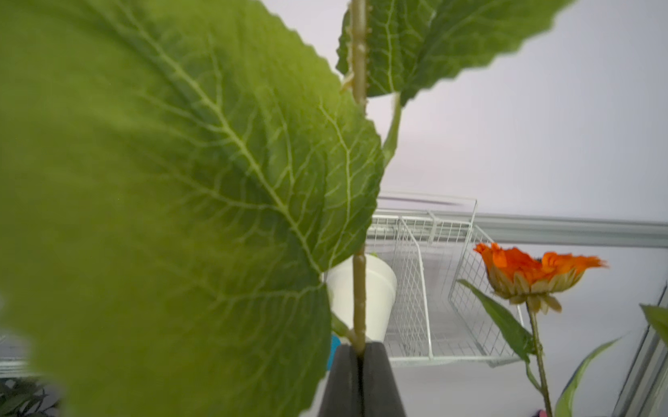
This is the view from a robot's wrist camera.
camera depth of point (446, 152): 0.394 m
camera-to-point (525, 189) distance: 0.413 m
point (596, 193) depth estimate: 0.416 m
